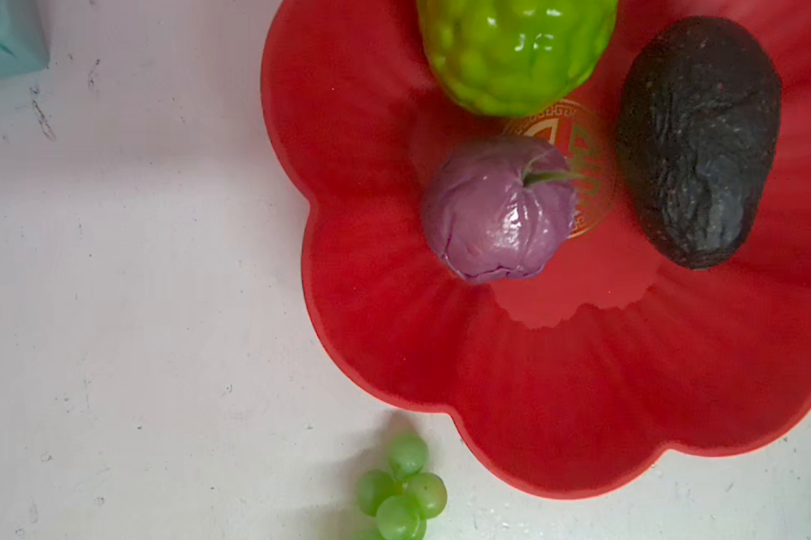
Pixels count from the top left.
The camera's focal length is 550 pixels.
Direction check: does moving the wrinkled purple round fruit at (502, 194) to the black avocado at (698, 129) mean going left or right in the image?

right

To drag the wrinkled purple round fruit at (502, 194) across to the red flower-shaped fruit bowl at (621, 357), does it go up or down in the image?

down

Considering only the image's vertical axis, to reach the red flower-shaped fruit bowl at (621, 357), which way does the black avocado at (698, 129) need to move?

down

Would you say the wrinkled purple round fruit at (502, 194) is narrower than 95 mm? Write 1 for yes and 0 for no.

1

